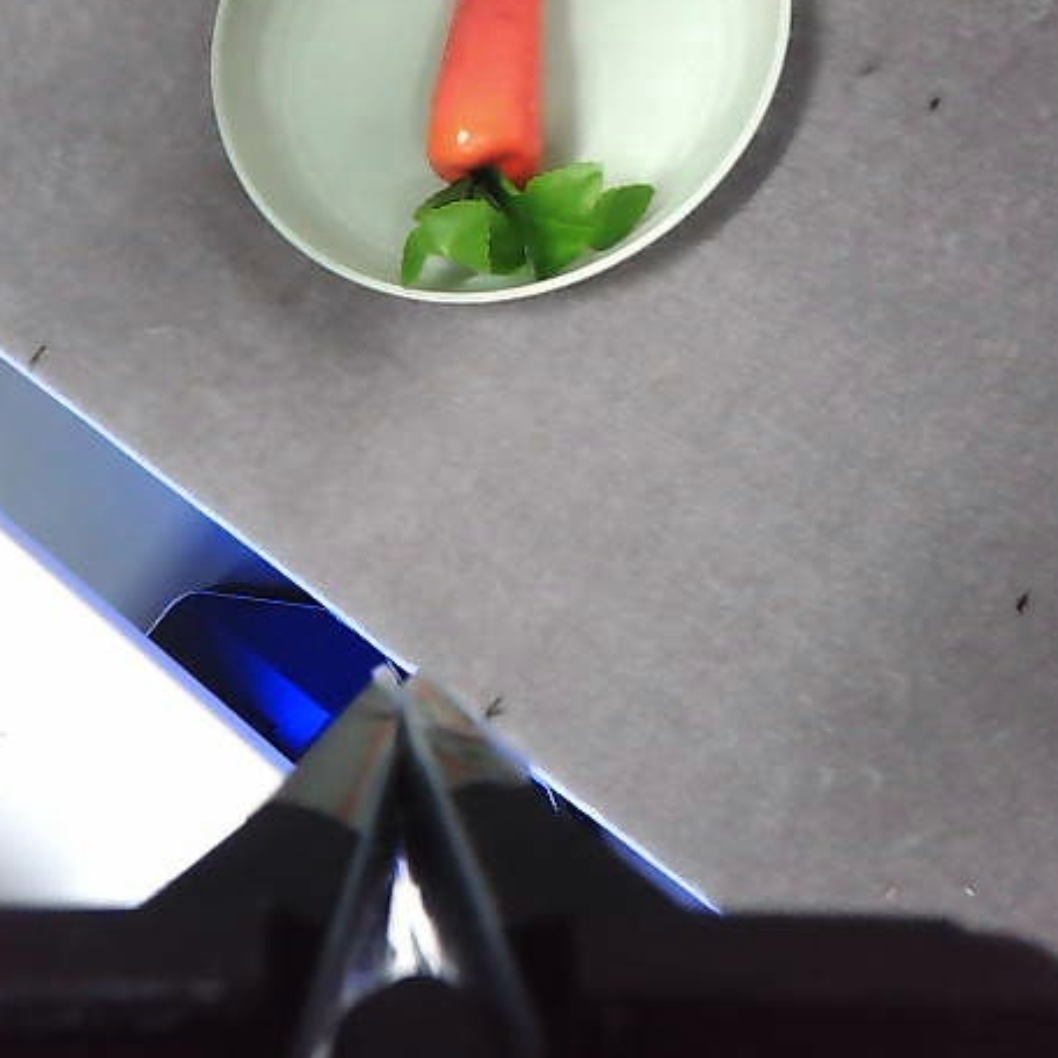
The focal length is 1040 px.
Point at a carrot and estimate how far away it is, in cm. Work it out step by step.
Position in the image: (486, 110)
Opposite edges: (442, 66), (542, 67)
Apparent span = sqrt((542 - 442)**2 + (67 - 66)**2) = 100 px
True span ~ 3.3 cm
Depth = focal length * true span / apparent span = 1040 * 3.3 / 100 = 34.3 cm
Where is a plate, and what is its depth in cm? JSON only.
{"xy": [667, 40], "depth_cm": 36.8}
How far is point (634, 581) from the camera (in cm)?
33.9
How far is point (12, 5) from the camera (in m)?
0.433
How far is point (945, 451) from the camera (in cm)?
32.5
